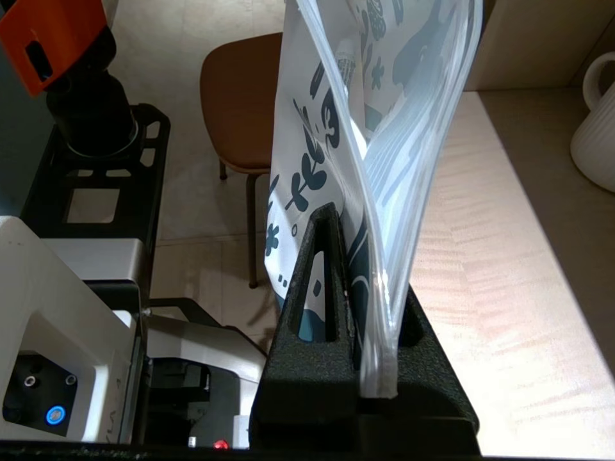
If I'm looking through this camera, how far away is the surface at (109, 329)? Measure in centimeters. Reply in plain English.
Somewhere near 36.9 cm.

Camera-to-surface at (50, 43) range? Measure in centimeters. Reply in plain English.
I'd estimate 38.9 cm.

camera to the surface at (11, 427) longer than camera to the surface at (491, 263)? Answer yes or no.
no

